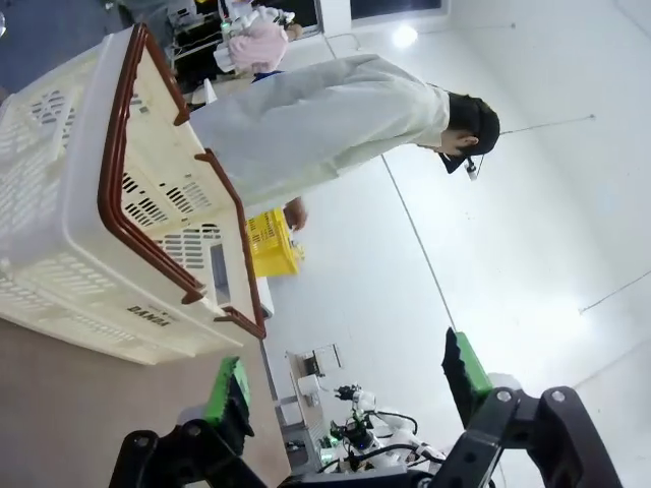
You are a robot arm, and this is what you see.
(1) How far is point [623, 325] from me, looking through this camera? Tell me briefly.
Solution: From the lens, point [623, 325] is about 3.78 m away.
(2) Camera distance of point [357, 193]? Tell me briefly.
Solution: The camera depth at point [357, 193] is 5.02 m.
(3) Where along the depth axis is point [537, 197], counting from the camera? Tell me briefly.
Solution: The distance from the camera to point [537, 197] is 4.57 m.
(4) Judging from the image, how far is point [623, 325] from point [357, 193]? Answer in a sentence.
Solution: Measured point to point, point [623, 325] and point [357, 193] are 4.23 m apart.
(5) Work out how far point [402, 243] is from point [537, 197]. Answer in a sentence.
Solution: Measured in 3D, the distance from point [402, 243] to point [537, 197] is 2.10 m.
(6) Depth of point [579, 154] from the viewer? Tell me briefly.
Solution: Point [579, 154] lies at roughly 4.24 m from the camera.
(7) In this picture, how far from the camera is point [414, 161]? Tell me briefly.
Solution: From the lens, point [414, 161] is about 5.06 m away.
